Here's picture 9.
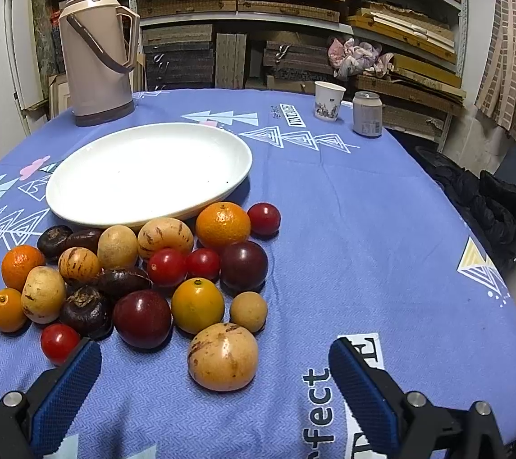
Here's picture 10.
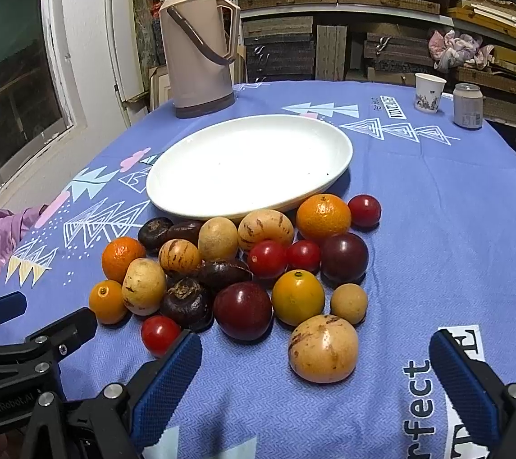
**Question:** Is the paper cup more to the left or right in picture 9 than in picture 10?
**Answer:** left

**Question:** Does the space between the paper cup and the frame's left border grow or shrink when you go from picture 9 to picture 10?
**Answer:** grow

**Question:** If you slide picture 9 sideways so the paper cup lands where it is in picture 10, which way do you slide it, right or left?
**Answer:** right

